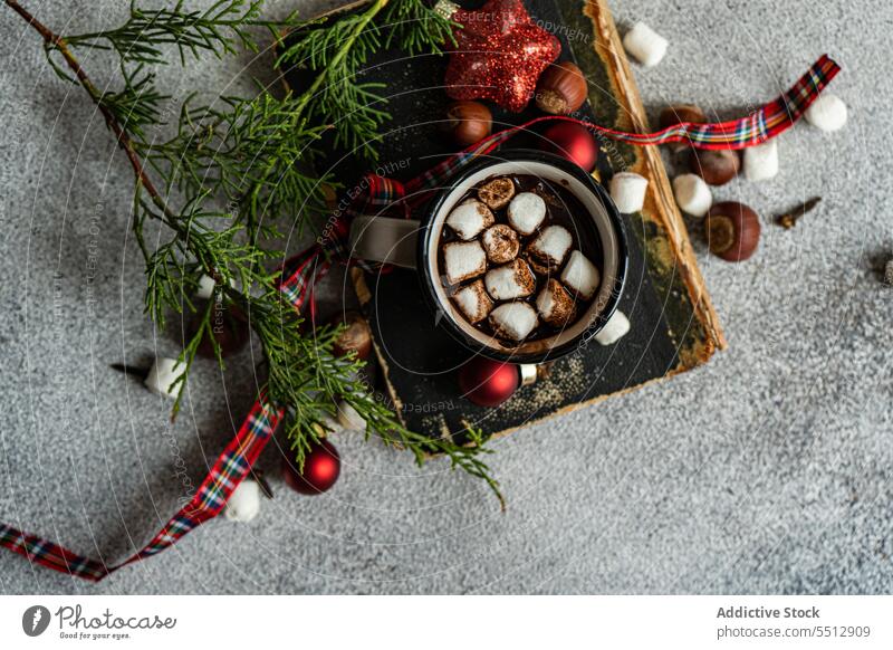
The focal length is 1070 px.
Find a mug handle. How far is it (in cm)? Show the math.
Location: (384, 240)
Endpoints: (351, 235), (415, 245)
Span in pixels = sqrt((415 - 351)^2 + (245 - 235)^2) = 65 px
True span ≈ 2.6 cm
Depth = focal length * true span / span in pixels = 1070 * 2.6 / 65 = 42.8 cm
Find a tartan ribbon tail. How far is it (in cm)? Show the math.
Location: (678, 132)
Endpoints: (406, 185), (838, 72)
Span in pixels = sqrt((838 - 406)^2 + (185 - 72)^2) = 447 px
True span ≈ 20.1 cm
Depth = focal length * true span / span in pixels = 1070 * 20.1 / 447 = 48.1 cm
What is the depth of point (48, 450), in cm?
46.9
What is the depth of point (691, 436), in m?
0.49
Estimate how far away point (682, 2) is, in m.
0.48
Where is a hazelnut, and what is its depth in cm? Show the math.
Location: (732, 230)
Endpoints: (723, 202), (742, 260)
Span in pixels = sqrt((742 - 723)^2 + (260 - 202)^2) = 61 px
True span ≈ 2.7 cm
Depth = focal length * true span / span in pixels = 1070 * 2.7 / 61 = 47.4 cm
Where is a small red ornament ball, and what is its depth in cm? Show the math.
Location: (488, 381)
Endpoints: (459, 381), (520, 381)
Span in pixels = 520 - 459 = 61 px
True span ≈ 2.5 cm
Depth = focal length * true span / span in pixels = 1070 * 2.5 / 61 = 43.9 cm
